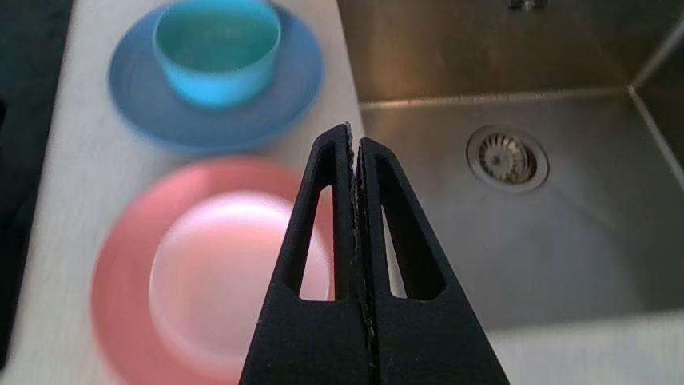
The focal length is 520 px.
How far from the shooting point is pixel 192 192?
1.347ft

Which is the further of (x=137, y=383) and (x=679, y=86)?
(x=679, y=86)

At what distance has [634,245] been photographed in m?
0.72

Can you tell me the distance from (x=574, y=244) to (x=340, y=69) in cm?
40.9

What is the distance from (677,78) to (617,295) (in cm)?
33.2

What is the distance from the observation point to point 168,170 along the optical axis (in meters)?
0.43

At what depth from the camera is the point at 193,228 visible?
362mm

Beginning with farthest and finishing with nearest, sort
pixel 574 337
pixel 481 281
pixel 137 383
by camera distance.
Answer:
pixel 481 281 > pixel 574 337 > pixel 137 383

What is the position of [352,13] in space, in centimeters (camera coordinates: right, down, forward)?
(1.2, -21.7, 62.4)

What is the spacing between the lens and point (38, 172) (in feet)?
1.38

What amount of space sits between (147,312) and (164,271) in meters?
0.04

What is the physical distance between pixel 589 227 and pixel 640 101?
0.827 ft

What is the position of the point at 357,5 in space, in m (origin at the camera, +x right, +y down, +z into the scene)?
(0.018, -0.224, 0.617)

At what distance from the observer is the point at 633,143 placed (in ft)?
2.62

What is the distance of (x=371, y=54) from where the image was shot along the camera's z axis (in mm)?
688

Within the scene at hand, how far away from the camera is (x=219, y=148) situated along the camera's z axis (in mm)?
431

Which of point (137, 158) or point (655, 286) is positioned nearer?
point (137, 158)

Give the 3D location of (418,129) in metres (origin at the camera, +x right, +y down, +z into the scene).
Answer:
(0.110, -0.093, 0.774)

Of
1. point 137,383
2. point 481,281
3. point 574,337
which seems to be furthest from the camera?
point 481,281

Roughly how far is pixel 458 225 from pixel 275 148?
338 millimetres

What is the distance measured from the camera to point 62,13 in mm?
518

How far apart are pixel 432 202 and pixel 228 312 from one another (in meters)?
0.41

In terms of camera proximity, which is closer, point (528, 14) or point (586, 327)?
point (586, 327)
